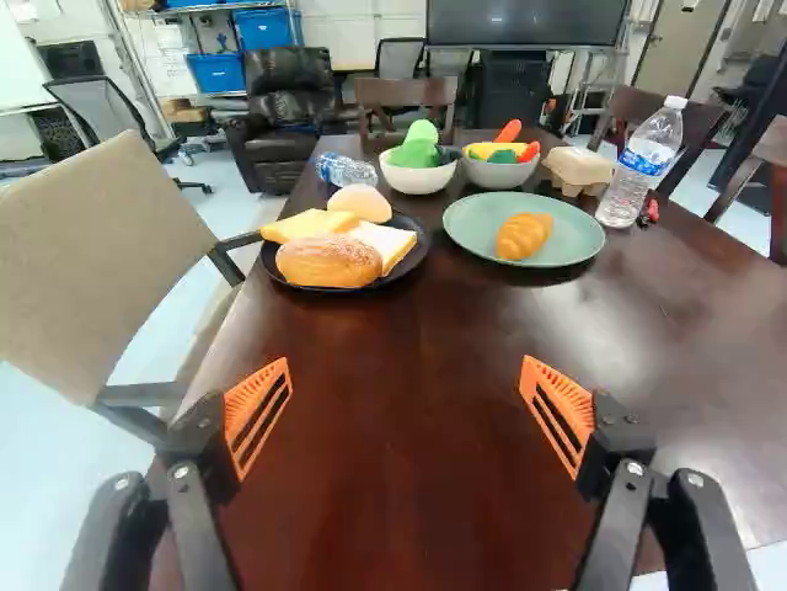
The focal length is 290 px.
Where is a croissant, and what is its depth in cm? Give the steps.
Position in the image: (525, 235)
Endpoints: (497, 237), (549, 237)
Size in the image = 549 - 497 = 52 px
Actual size: about 7.5 cm
Distance = focal length * actual size / size in the image = 290 * 7.5 / 52 = 41.8 cm
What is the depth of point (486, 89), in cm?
289.8
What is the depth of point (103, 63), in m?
2.954
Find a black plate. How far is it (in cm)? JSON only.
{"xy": [421, 255], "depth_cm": 42.9}
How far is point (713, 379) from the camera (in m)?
0.277
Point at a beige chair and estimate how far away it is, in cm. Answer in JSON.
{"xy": [105, 264], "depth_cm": 47.1}
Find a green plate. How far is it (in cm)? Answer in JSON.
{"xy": [467, 224], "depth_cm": 50.6}
